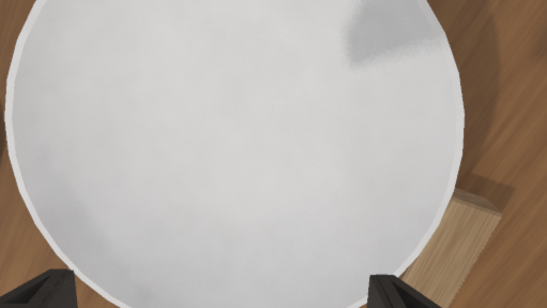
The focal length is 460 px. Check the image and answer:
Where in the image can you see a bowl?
(234,140)

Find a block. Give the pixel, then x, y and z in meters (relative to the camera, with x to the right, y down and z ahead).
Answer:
(453,247), at (0.088, 0.046, 0.232)

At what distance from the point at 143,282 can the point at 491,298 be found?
193mm

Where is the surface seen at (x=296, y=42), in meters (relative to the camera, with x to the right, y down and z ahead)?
(0.010, -0.051, 0.217)

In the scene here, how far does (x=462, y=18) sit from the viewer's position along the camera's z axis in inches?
8.64

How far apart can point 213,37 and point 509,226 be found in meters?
0.182

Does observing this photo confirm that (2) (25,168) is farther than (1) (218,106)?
No

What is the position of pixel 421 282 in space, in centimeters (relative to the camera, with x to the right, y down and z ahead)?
(7.5, 6.5, 23.9)

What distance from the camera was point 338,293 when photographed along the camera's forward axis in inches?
8.81

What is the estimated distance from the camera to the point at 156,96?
8.86 inches

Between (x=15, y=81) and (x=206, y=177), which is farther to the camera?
(x=206, y=177)

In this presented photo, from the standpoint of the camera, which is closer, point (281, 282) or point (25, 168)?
point (25, 168)

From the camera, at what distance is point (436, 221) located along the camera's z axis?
0.204 metres

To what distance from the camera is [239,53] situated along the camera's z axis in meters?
0.219

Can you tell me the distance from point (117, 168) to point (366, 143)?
0.124m

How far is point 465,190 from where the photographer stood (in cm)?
24.6

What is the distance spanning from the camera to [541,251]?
258mm

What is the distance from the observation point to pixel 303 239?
24.1 centimetres

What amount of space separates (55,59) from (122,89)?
3.4cm
